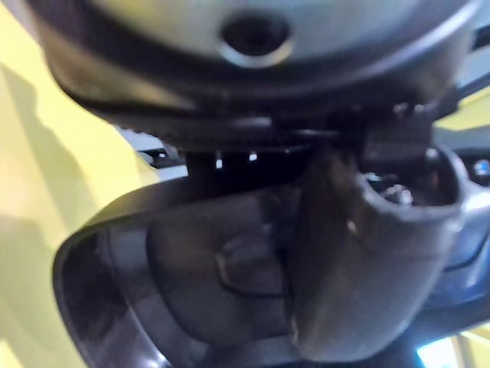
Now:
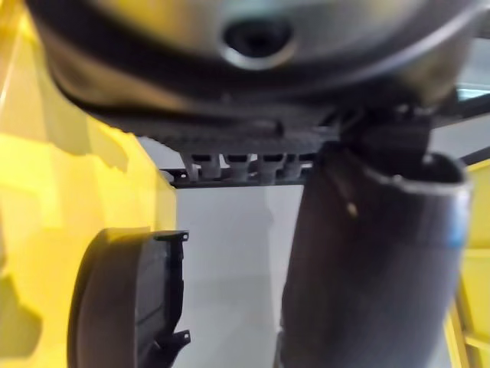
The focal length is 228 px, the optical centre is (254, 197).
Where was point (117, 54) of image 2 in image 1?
on the gripper
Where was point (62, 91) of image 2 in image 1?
on the gripper
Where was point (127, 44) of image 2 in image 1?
on the gripper
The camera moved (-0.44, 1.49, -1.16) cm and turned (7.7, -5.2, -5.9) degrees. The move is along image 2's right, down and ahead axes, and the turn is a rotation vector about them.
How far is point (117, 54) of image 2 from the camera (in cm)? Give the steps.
Match in image 1: it moves with the camera, so can't triangulate
Estimated depth: about 4.5 cm
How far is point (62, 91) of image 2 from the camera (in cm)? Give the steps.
Match in image 1: it moves with the camera, so can't triangulate
Estimated depth: about 5.6 cm
